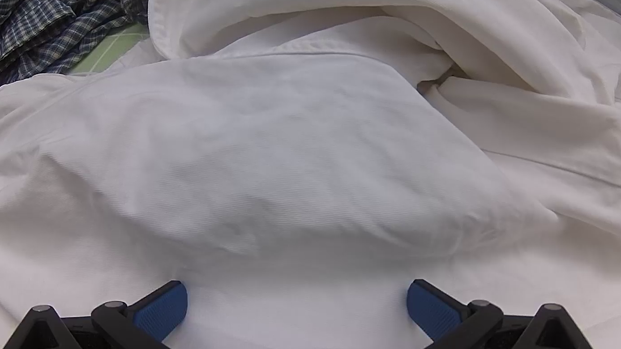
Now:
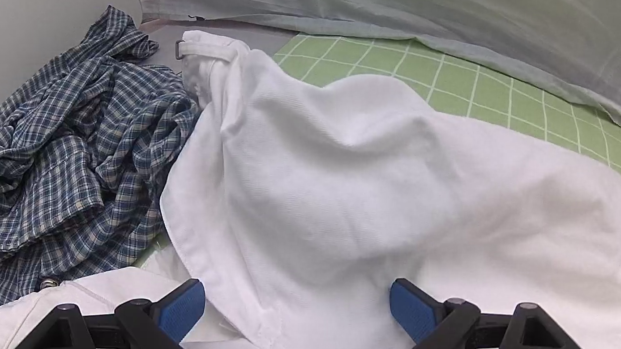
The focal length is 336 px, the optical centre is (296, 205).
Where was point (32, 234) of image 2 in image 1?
[16, 44]
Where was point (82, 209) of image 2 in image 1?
[60, 17]
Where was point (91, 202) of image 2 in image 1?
[66, 13]
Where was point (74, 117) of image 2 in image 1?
out of view
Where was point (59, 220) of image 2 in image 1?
[40, 29]
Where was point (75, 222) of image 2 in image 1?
[50, 34]
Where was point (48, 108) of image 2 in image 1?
out of view
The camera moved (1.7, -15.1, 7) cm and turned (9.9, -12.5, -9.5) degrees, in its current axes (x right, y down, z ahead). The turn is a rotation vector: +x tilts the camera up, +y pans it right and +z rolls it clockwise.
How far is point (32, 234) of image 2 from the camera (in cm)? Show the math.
In image 1: (16, 44)
Lens distortion: too large to triangulate
Depth by eye ≈ 17.7 cm
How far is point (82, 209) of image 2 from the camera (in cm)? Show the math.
In image 1: (60, 17)
Lens distortion: too large to triangulate
Depth by eye ≈ 18.9 cm
